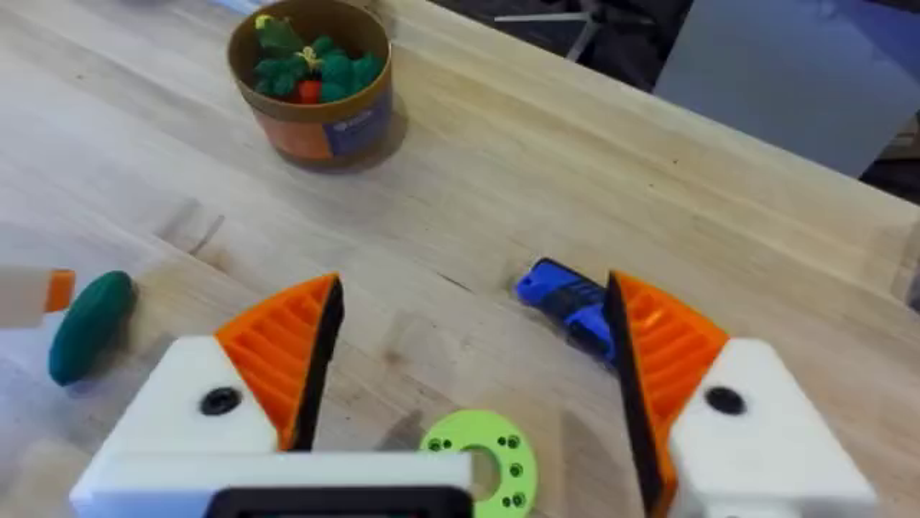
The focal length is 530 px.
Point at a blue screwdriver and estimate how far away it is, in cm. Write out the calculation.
Position in the image: (567, 301)
Edge pixels: (561, 328), (595, 284)
Apparent size = √((595 − 561)² + (328 − 284)²) = 56 px
True size ≈ 4.6 cm
Distance from the camera = focal length × true size ÷ apparent size = 530 × 4.6 ÷ 56 = 43.5 cm
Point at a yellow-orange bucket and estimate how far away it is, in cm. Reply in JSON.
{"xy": [312, 79], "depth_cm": 47.2}
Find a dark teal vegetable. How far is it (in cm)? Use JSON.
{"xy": [88, 324], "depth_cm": 39.4}
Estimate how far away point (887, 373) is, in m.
0.455
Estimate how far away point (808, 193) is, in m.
0.544
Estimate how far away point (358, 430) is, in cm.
40.0
